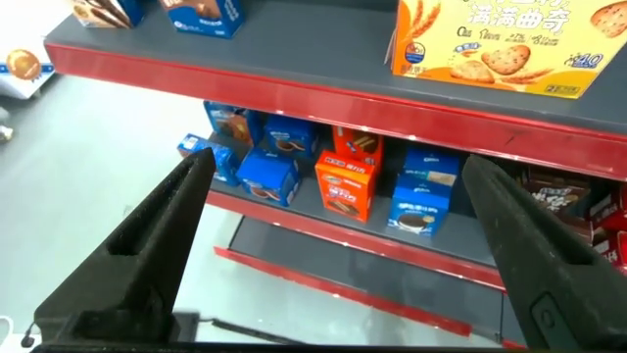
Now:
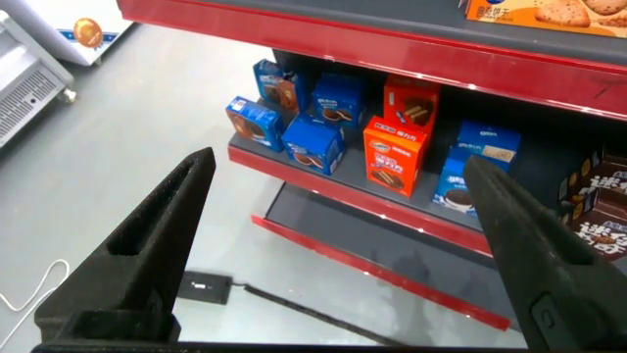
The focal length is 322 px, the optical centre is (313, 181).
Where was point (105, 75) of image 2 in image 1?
[45, 109]
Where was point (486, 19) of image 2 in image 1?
[409, 74]
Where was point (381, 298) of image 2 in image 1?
[351, 318]
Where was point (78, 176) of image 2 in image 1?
[20, 221]
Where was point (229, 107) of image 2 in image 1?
[181, 145]
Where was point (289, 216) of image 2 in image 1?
[252, 246]
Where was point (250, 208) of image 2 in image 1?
[211, 242]
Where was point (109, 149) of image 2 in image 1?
[55, 188]
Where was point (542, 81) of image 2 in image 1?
[462, 131]
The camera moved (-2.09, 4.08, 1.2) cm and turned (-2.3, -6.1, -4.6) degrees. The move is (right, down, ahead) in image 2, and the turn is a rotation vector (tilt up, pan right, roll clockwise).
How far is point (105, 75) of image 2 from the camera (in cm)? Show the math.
Match in image 1: (45, 109)
Lens distortion: small
Without the rotation = (45, 109) rotated by (2.3, 6.1, 4.6) degrees = (103, 83)
Disparity in y = 83 − 75 = 8 px, too small to triangulate
Estimated depth ≈ 194.2 cm
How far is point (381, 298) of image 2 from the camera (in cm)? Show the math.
Match in image 1: (351, 318)
Lens distortion: small
Without the rotation = (351, 318) rotated by (2.3, 6.1, 4.6) degrees = (375, 309)
Disparity in y = 309 − 298 = 11 px
Pixels from centre = 309 − 181 = 128 px
Depth = (focal length × move down − pixels from centre × move ahead) ÷ disparity = (322 × 4.08 − 128 × 1.2) ÷ 11 = (1313.76 − 153.6) ÷ 11 = 1160.16 ÷ 11 = 105.5 cm
